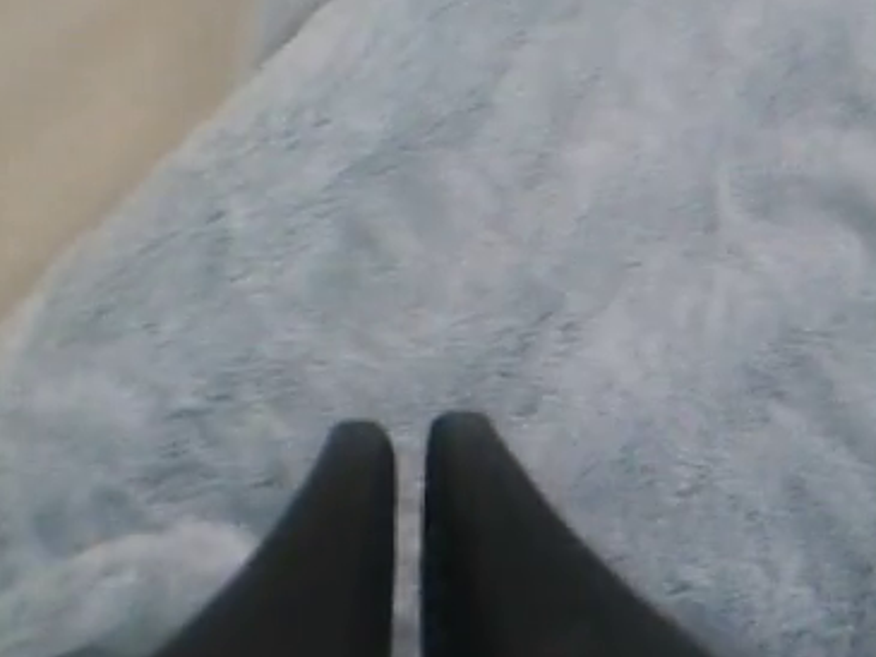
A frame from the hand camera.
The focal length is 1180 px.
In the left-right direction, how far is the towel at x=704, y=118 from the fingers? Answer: right: 6.1 centimetres
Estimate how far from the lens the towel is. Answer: 25.0 centimetres
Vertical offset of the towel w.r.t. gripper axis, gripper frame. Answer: up: 0.9 centimetres
